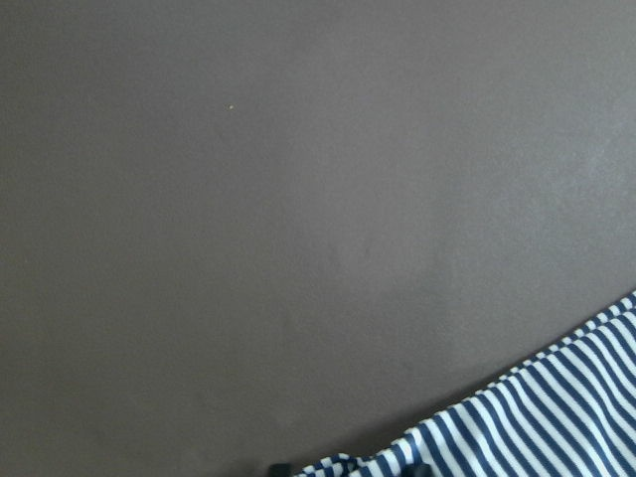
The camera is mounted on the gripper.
Question: Depth of the surface at x=591, y=161 from the viewer? I need it in inches. Roughly is fine.
Answer: 8 inches

Question: Depth of the surface at x=443, y=296 from the viewer? I need it in inches. Roughly is fine.
Answer: 7 inches

Question: Depth of the surface at x=602, y=344 from the viewer? I need it in inches. Roughly is fine.
Answer: 7 inches

Question: Depth of the surface at x=80, y=234 from the viewer? I need it in inches. Roughly is fine.
Answer: 6 inches

Question: Depth of the surface at x=375, y=101 from the viewer? I need it in inches. Roughly is fine.
Answer: 7 inches

Question: Depth of the surface at x=349, y=239 from the viewer? I need it in inches. Roughly is fine.
Answer: 7 inches

Question: For the log: distance between the surface at x=80, y=234 and the surface at x=591, y=161? I need it in inches. Roughly is fine.
Answer: 8 inches

